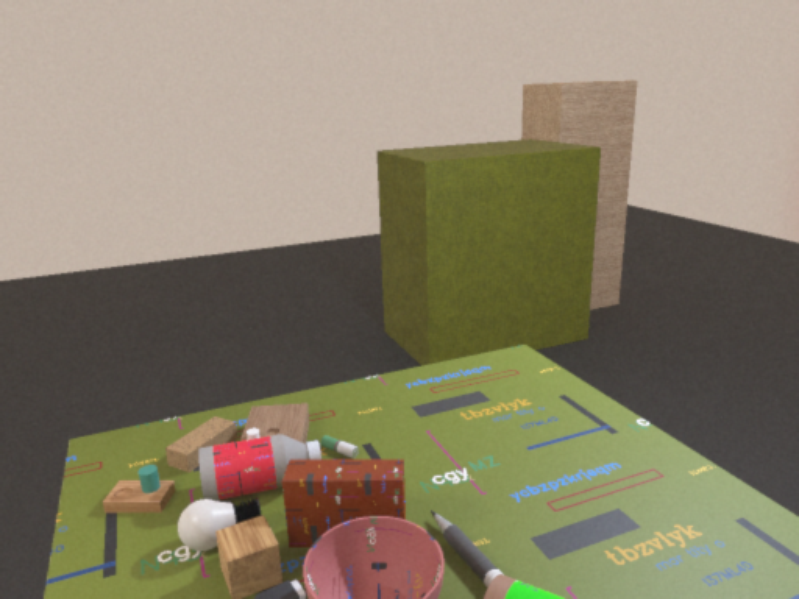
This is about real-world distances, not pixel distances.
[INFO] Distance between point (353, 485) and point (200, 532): 154 mm
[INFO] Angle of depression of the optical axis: 19°
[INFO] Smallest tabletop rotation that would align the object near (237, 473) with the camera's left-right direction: 16°
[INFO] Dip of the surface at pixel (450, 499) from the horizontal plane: 0°
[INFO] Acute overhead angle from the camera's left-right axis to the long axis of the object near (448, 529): 62°
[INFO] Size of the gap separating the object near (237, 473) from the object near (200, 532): 28 mm
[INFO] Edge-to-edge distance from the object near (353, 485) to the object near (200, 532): 29 mm
